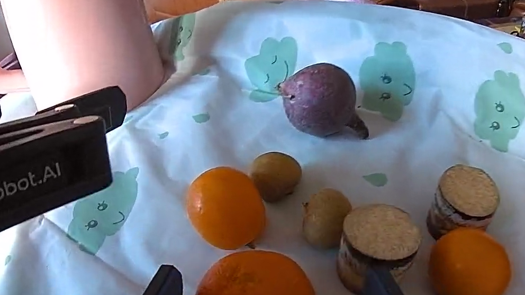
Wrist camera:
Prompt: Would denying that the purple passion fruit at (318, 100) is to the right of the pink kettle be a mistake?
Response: yes

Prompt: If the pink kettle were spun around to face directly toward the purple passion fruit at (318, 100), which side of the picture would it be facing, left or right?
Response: right

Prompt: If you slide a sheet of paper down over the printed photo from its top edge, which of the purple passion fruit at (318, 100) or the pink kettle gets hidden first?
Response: the pink kettle

